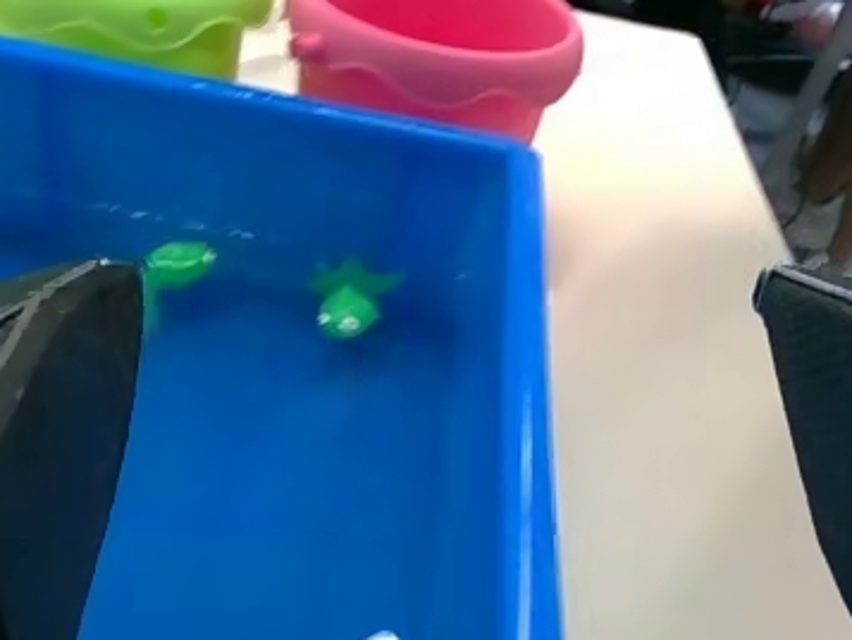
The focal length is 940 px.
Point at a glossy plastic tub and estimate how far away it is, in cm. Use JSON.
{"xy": [330, 497], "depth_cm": 24.7}
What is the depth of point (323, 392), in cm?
28.2
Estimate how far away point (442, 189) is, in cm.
29.2
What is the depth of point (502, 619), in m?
0.161
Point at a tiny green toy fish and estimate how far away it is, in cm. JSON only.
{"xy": [349, 309], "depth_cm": 30.1}
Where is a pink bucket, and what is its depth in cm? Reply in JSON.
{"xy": [483, 58], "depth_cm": 31.5}
